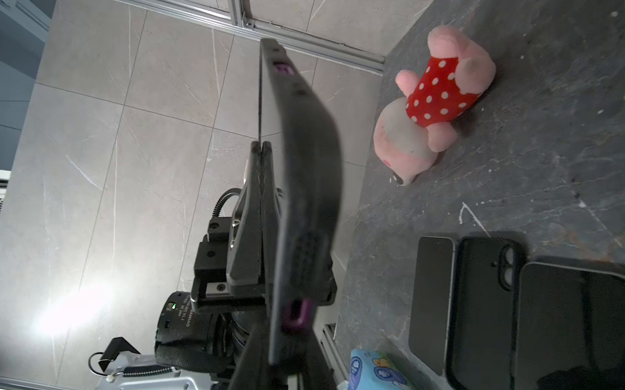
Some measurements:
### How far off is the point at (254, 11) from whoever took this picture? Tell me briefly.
Estimated at 649 mm.

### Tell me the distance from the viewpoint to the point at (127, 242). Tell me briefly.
Maybe 626 mm.

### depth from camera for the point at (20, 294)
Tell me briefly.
Somewhere near 577 mm.

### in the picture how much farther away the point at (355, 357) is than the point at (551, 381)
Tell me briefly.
Depth difference is 184 mm.

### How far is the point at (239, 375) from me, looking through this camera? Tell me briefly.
67 mm from the camera.

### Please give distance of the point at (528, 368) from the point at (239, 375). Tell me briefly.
~267 mm

